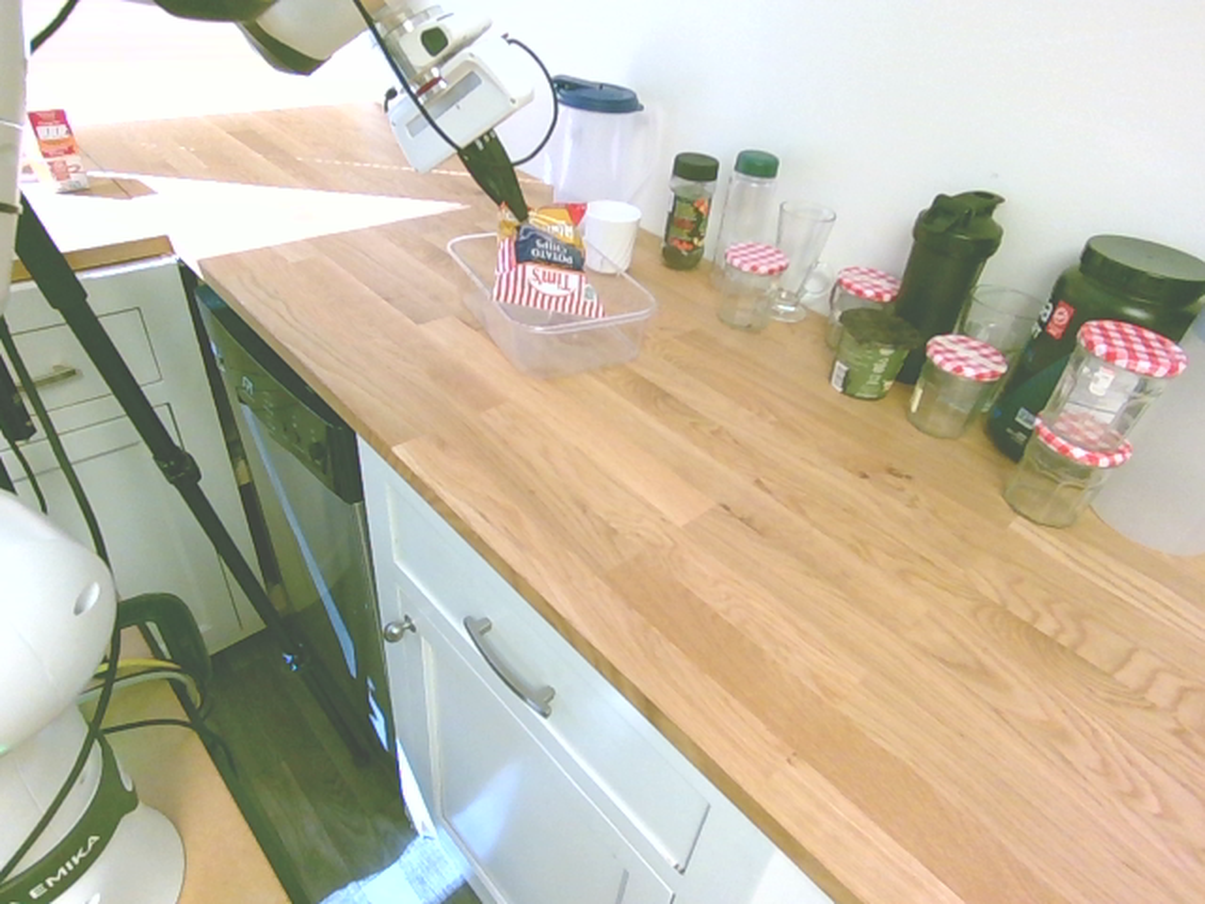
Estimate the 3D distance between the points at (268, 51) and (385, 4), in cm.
11.3
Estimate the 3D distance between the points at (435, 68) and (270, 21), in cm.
17.1
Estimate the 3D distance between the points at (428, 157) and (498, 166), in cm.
9.6
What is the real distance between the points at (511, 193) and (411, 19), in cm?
18.8
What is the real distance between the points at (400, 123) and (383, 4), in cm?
17.4
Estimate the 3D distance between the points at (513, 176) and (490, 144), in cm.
4.3
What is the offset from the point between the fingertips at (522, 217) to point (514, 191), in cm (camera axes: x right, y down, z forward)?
-0.6, -2.3, -2.1
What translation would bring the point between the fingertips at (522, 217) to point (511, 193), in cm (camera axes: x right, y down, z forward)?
-1.0, -1.9, -2.5
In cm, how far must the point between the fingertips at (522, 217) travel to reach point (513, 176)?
4.6
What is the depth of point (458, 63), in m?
0.727
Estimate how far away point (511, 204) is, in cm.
82.6
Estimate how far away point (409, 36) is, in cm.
72.3
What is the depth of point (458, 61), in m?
0.725
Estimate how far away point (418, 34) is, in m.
0.719
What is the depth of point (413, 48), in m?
0.727
